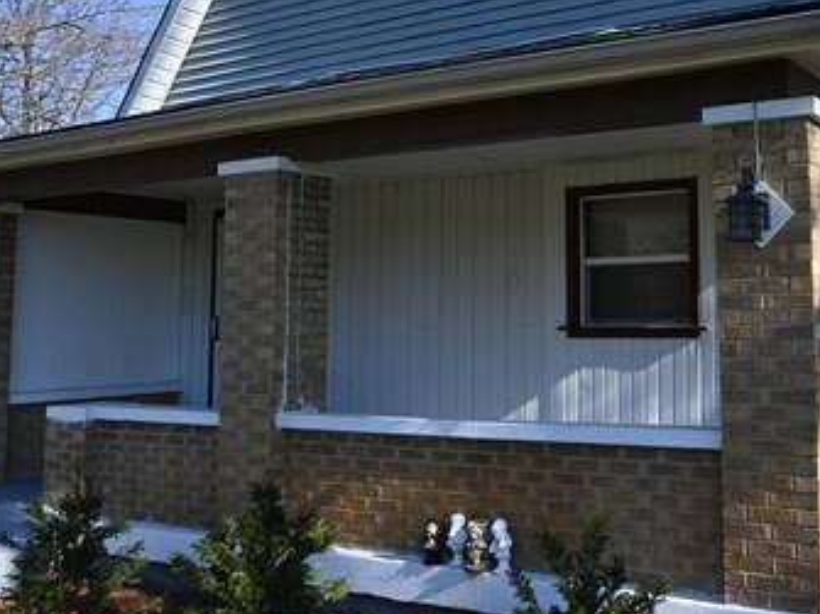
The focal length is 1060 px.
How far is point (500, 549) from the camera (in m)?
5.762
